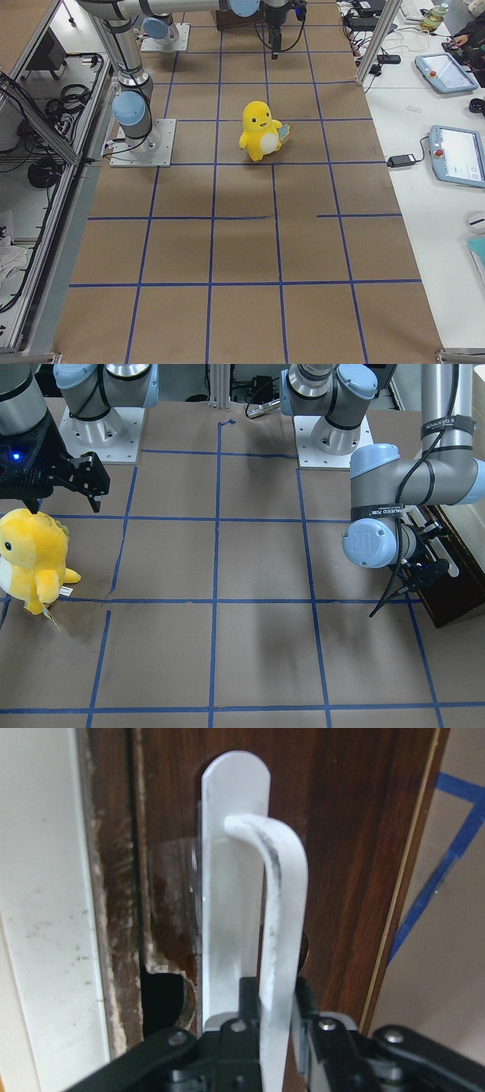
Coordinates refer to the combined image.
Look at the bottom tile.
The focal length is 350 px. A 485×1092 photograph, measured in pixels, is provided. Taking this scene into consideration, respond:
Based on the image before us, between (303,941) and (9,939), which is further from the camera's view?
(303,941)

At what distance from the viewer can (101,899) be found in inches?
4.71

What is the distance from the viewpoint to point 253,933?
0.494 ft

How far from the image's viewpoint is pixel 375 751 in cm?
17.7

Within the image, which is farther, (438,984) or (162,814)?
(438,984)

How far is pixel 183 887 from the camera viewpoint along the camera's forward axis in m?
0.13

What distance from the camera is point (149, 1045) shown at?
10.0 cm

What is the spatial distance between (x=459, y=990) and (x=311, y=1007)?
0.16 m

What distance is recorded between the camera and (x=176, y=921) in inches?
5.38

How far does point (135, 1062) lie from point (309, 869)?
12.1 centimetres

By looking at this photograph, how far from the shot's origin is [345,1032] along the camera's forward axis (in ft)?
0.34

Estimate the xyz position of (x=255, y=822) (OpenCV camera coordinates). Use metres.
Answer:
(0.002, -0.030, 0.121)

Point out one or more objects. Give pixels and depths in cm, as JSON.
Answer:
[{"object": "white handle", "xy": [283, 880], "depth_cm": 11.5}]

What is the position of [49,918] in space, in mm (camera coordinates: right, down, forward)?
(-66, 3, 117)

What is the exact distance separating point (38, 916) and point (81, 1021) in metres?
0.05

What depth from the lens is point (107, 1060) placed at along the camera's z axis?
152 mm

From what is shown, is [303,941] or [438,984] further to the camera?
[438,984]

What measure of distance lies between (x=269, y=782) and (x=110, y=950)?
3.34 inches
